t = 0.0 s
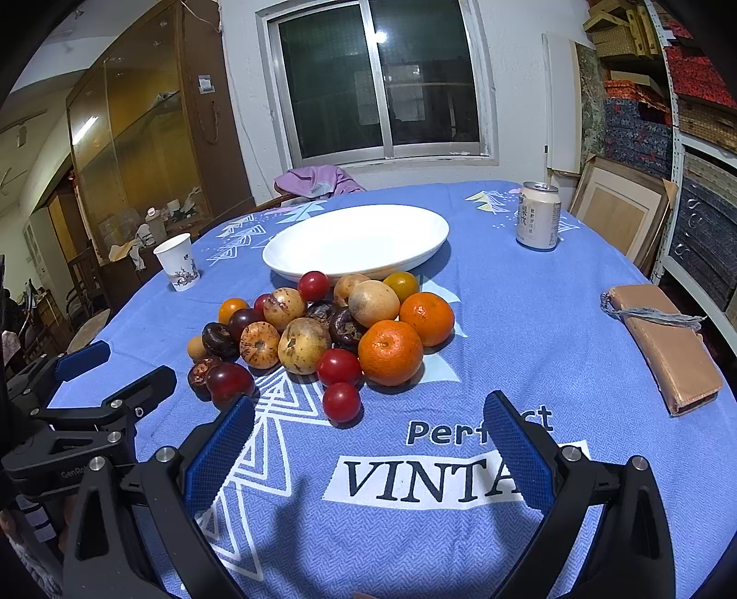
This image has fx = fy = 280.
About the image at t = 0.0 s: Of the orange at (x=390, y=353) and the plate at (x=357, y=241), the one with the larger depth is the plate.
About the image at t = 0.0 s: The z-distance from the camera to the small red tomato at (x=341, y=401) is 176 mm.
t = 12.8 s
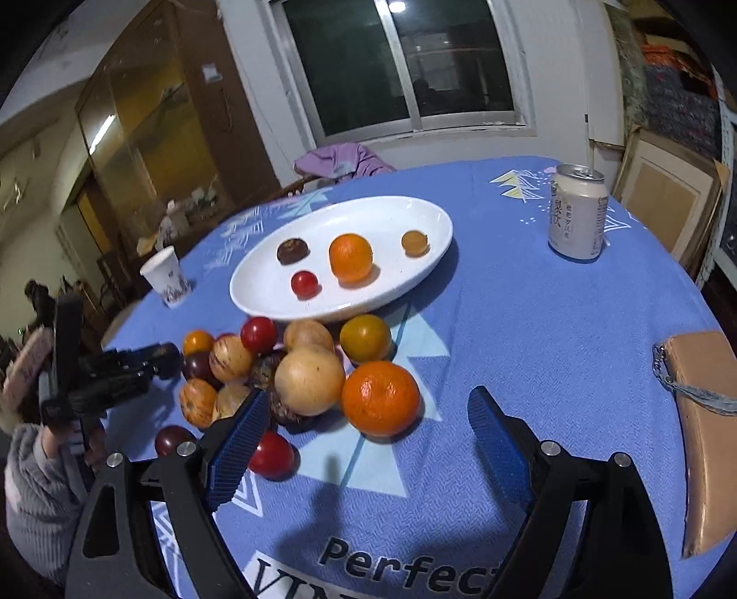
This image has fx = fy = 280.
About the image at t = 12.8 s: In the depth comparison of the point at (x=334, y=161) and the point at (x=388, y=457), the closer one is the point at (x=388, y=457).
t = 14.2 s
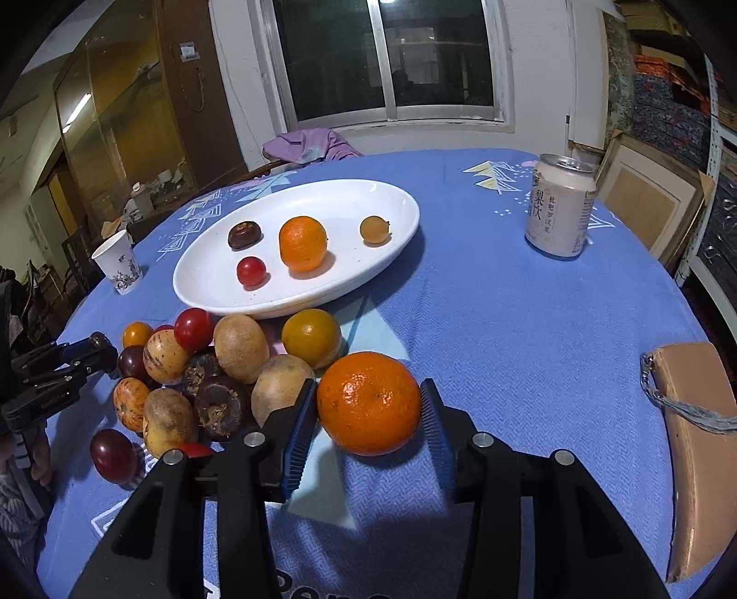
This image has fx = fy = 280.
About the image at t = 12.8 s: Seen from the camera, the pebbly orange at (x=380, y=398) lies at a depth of 147 mm.
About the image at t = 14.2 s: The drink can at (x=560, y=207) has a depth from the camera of 190 mm.
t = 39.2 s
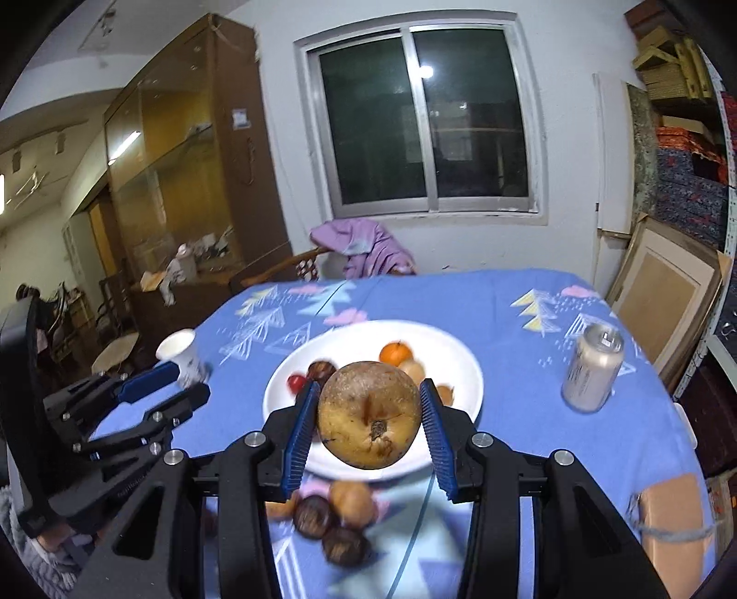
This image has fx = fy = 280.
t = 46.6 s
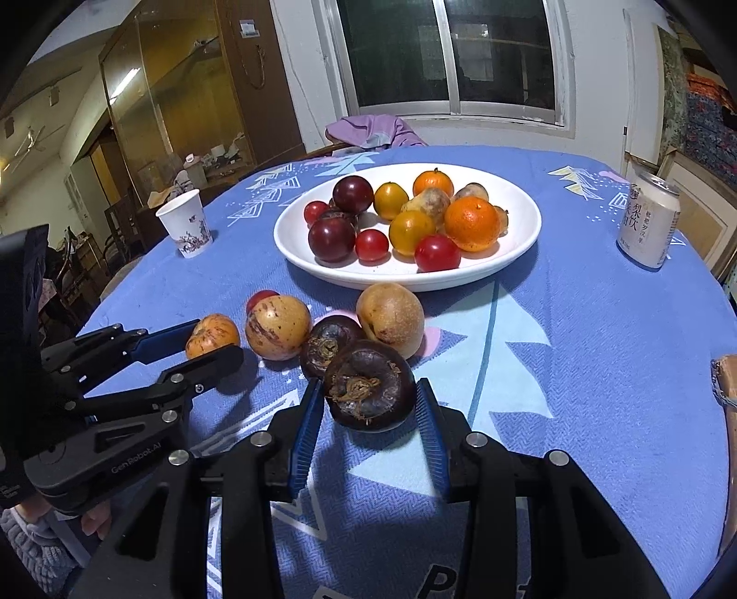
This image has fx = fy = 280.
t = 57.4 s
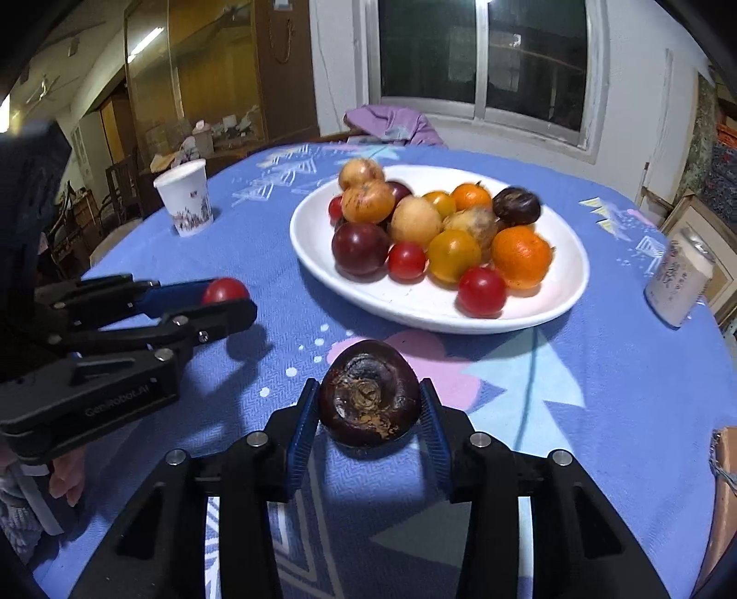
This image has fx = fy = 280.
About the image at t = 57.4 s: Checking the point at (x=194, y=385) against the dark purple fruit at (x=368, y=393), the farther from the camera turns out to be the point at (x=194, y=385).
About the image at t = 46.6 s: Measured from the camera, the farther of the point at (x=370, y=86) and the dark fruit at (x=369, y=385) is the point at (x=370, y=86).
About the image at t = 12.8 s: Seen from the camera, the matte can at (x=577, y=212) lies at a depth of 200 mm.
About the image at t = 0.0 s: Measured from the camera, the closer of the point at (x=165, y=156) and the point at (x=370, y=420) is the point at (x=370, y=420).
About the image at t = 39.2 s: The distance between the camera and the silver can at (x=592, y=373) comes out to 226 mm.
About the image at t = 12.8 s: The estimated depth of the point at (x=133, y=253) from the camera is 1377 mm.
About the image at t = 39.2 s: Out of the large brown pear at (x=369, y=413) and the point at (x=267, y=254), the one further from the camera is the point at (x=267, y=254).
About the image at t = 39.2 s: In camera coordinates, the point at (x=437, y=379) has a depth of 346 mm.
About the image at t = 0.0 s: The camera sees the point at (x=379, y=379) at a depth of 192 mm.
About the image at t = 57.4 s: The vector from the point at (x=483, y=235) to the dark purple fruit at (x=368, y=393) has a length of 147 mm.
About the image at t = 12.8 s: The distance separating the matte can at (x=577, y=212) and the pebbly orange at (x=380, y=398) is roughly 239 mm.
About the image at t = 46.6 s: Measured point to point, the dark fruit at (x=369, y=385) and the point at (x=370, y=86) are 1594 mm apart.
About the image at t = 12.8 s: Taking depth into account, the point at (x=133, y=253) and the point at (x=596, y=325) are 2184 mm apart.
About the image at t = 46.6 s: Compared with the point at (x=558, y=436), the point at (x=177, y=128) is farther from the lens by 945 mm.
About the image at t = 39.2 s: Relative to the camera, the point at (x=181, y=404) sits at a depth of 146 mm.
